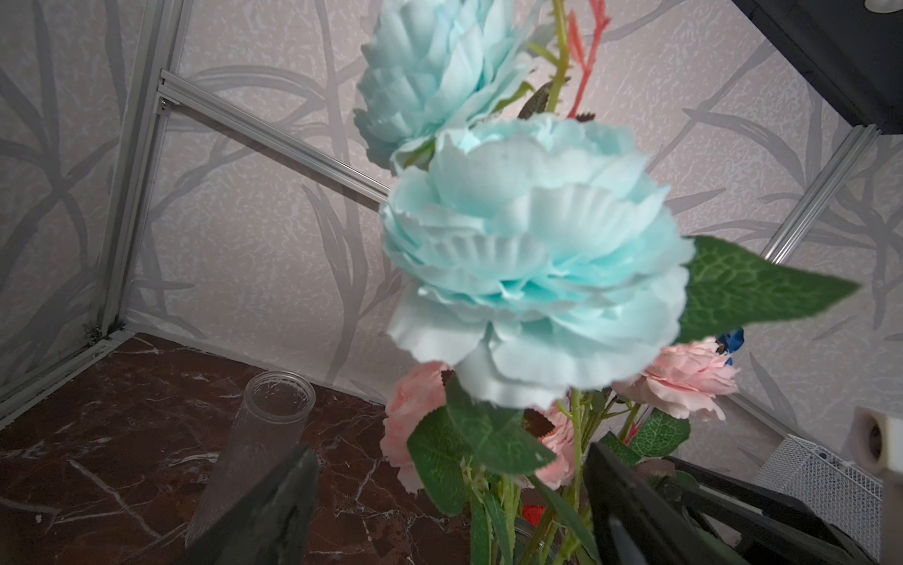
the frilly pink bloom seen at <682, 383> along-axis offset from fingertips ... 11.6 centimeters
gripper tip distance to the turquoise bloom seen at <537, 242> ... 6.9 centimeters
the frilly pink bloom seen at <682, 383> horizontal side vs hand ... right
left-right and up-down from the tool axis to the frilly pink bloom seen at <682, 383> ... right by 17.6 centimeters and down by 8.2 centimeters
